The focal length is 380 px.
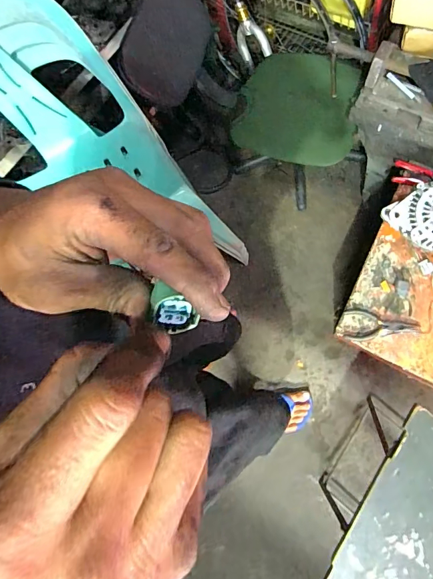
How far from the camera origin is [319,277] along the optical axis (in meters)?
1.347

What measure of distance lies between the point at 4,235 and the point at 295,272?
1224mm

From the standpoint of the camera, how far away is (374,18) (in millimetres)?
957

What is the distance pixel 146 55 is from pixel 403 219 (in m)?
0.978

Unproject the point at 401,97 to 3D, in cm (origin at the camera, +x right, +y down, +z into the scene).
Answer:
(42.5, -44.0, 71.4)

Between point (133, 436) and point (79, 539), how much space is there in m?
0.029

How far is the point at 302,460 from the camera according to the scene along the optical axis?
4.275ft

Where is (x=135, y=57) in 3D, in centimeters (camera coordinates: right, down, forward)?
(-25.4, -75.7, 114.7)

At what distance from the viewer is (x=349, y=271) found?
4.221ft

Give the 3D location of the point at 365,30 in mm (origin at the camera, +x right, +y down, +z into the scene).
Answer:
(470, -828, 963)

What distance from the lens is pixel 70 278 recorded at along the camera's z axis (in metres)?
0.222

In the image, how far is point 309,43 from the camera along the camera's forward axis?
4.658 feet

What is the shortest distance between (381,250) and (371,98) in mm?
359

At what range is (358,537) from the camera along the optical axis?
742 millimetres

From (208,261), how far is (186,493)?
97mm

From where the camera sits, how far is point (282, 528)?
130.6 centimetres

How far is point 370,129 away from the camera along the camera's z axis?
0.796 metres

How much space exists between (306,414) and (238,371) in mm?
255
